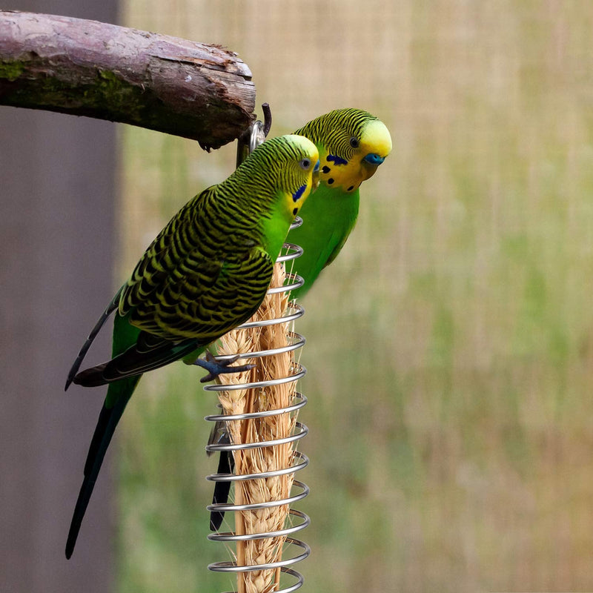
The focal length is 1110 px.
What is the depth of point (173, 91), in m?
0.404
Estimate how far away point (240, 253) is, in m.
0.417
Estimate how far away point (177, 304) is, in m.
0.413
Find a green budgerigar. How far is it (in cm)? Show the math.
Pixel: (196, 283)
Endpoints: (66, 556), (303, 138)
Apparent size = sqrt((303 - 66)^2 + (556 - 138)^2) = 481 px
Physical size: about 18.0 cm
Depth = focal length * physical size / apparent size = 1110 * 18.0 / 481 = 41.5 cm
